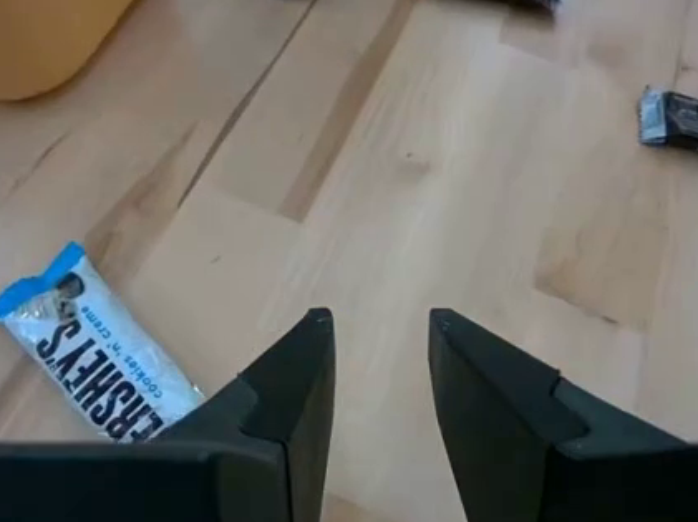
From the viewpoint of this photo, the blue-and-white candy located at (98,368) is 6.1 in away.
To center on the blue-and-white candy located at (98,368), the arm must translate left.
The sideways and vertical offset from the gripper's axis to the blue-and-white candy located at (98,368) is 3.1 in to the left and 1.3 in down.
